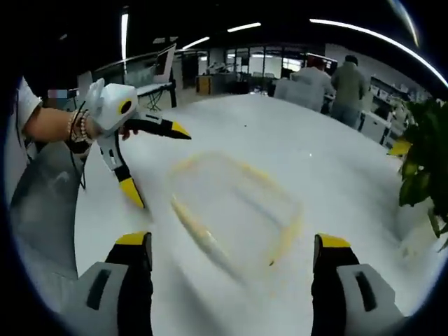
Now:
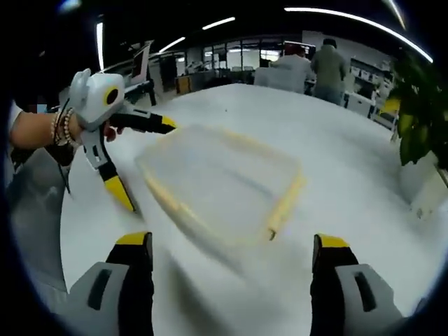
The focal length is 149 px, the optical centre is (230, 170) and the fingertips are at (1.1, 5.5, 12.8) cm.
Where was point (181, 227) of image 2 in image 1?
[197, 241]
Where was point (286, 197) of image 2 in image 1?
[288, 232]
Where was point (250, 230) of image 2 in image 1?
[257, 254]
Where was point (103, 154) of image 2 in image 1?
[118, 158]
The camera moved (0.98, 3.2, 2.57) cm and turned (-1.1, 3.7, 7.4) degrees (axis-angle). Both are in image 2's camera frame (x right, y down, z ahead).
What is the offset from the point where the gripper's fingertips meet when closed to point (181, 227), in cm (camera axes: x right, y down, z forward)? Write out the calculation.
In image 1: (197, 241)
Lens distortion: too large to triangulate
Depth by eye ≈ 15.9 cm
Right of the camera ≈ -5.7 cm
Down from the camera ≈ 6.8 cm
Offset = (right, down, depth) - fingertips = (-5.7, 6.8, 15.9) - (1.1, 5.5, 12.8) = (-6.8, 1.3, 3.1) cm
Between the fingers? no
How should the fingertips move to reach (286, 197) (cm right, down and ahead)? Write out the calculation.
In image 1: (288, 232)
Lens distortion: too large to triangulate
Depth by eye ≈ 18.5 cm
Right of the camera ≈ 7.5 cm
Down from the camera ≈ 3.6 cm
Offset = (right, down, depth) - fingertips = (7.5, 3.6, 18.5) - (1.1, 5.5, 12.8) = (6.4, -1.9, 5.7) cm
Between the fingers? no
